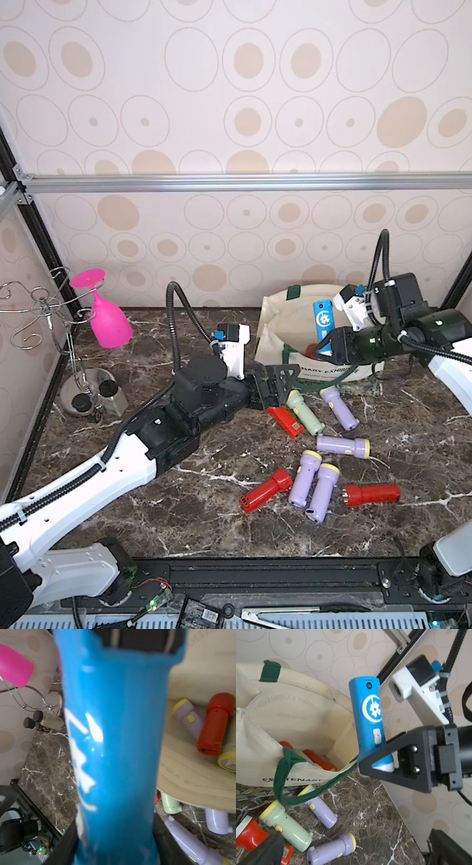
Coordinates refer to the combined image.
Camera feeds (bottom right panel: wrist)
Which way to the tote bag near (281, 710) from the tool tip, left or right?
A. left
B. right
A. left

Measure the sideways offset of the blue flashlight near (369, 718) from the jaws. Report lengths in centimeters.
Right: 1.7 cm

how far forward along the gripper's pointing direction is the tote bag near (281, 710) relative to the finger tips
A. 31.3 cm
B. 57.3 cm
A. 31.3 cm

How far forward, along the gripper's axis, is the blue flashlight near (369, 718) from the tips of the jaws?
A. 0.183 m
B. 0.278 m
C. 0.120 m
C. 0.120 m

